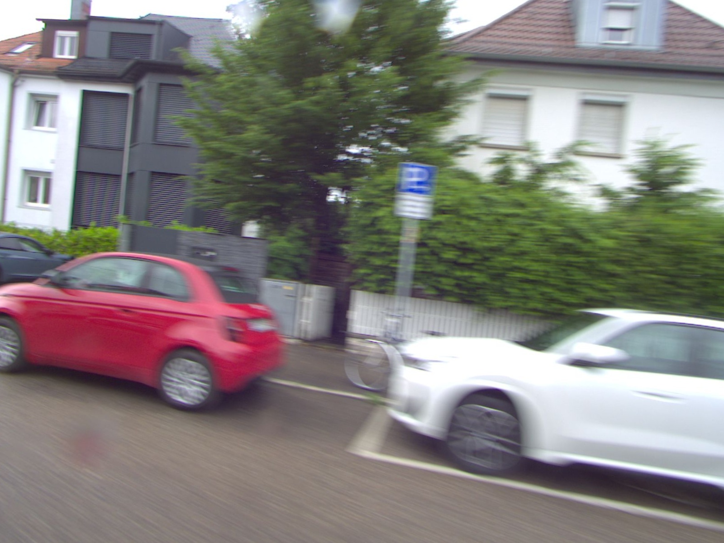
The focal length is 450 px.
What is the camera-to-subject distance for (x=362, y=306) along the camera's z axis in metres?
8.65

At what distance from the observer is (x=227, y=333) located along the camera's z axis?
14.9 ft

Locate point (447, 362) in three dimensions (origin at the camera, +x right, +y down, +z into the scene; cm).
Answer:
(78, 80, 409)

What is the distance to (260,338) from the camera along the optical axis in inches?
198

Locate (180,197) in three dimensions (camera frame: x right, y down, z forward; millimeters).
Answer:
(-6590, -2563, 16166)

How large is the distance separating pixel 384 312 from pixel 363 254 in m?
1.17

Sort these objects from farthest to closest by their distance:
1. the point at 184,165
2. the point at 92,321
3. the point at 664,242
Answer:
the point at 184,165 > the point at 664,242 > the point at 92,321

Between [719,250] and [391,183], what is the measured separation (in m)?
5.47

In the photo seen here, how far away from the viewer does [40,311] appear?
4.85m

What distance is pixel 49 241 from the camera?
47.8 ft

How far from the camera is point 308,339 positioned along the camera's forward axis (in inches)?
353

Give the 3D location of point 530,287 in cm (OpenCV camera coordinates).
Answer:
(290, 27, 774)

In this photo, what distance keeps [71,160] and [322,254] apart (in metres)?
13.4

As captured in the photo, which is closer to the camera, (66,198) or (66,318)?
(66,318)

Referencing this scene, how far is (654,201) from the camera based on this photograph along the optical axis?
848 cm

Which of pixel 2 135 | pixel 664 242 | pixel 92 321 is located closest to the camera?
pixel 92 321

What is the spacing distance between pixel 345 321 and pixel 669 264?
6680 millimetres

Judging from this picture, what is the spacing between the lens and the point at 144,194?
16.2 meters

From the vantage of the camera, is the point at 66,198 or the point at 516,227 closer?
the point at 516,227

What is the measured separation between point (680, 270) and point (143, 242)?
10.1m

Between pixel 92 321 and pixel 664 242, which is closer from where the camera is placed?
pixel 92 321

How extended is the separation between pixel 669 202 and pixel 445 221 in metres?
4.43

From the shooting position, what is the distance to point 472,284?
8.04 meters
